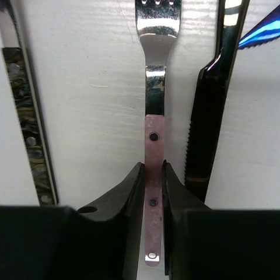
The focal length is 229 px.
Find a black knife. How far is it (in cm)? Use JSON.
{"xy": [207, 117], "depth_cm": 14.3}
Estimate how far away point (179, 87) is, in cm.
14.1
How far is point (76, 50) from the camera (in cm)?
13.8
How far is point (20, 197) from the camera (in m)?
0.179
